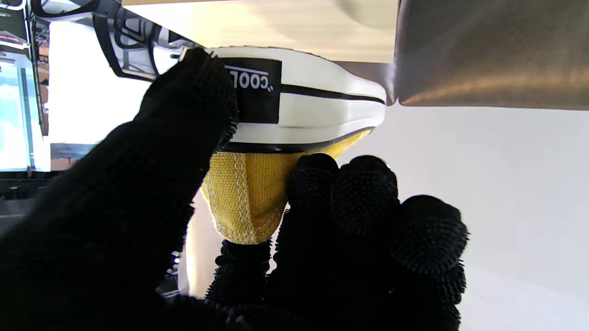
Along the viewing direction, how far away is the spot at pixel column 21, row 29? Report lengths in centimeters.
182.9 centimeters

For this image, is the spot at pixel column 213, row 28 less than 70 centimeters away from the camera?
yes

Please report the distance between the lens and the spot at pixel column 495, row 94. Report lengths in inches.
12.1 inches

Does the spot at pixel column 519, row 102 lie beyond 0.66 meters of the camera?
no

